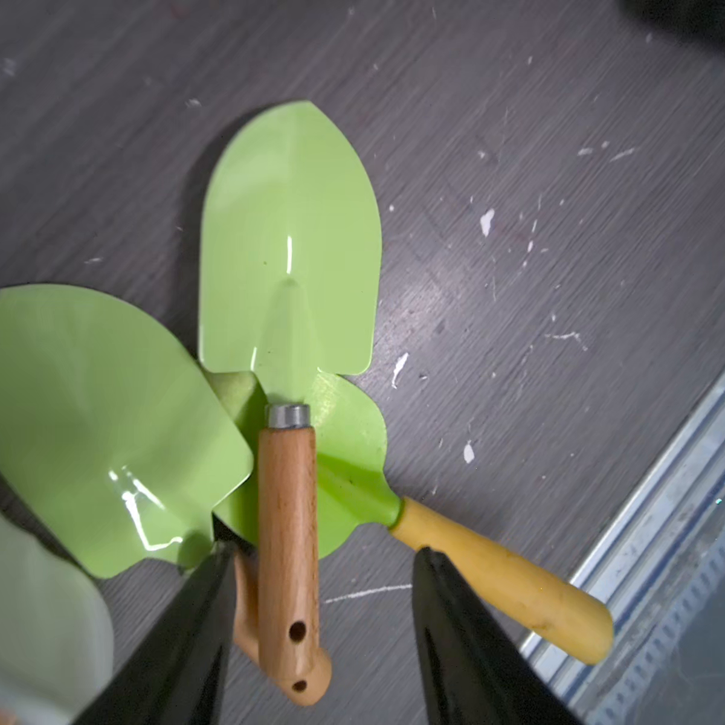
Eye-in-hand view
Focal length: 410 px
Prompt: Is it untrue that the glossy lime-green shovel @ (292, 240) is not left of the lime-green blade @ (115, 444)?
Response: no

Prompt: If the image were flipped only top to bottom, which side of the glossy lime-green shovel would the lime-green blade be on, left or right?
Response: left

